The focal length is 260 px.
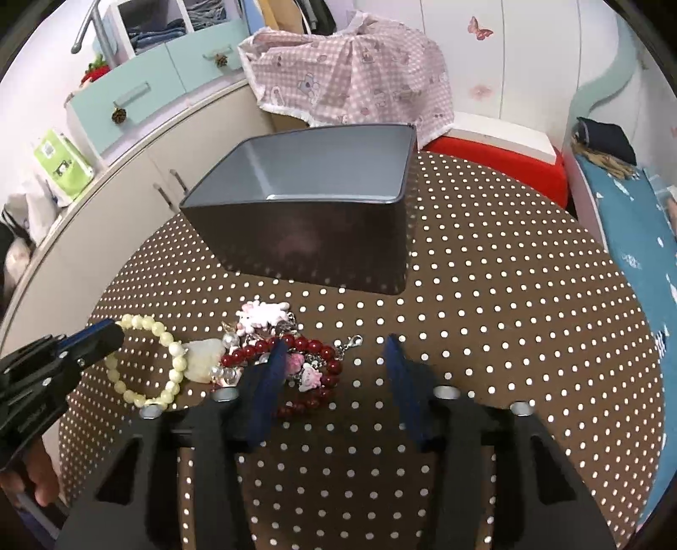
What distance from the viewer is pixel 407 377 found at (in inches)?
3.31

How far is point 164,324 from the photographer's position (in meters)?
0.180

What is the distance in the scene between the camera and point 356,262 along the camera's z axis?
14.0 centimetres

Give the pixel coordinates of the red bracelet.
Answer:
(313, 349)

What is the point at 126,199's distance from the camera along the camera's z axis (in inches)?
21.59

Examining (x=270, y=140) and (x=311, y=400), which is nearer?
(x=311, y=400)

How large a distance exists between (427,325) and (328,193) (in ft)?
0.470

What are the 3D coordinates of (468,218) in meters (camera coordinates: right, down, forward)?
(0.104, -0.048, 0.178)

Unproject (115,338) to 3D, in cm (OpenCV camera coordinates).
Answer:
(-14.5, 3.8, 12.6)

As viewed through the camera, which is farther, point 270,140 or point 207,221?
point 270,140

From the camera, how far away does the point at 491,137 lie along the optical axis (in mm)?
847

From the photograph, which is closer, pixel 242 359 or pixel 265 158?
pixel 242 359

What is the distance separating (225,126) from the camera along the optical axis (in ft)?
2.432

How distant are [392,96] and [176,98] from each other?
0.732m

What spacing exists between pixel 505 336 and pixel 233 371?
15.5 cm

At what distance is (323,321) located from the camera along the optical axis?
0.505 feet

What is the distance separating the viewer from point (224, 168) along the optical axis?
0.180 metres

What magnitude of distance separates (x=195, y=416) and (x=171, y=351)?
10.5cm
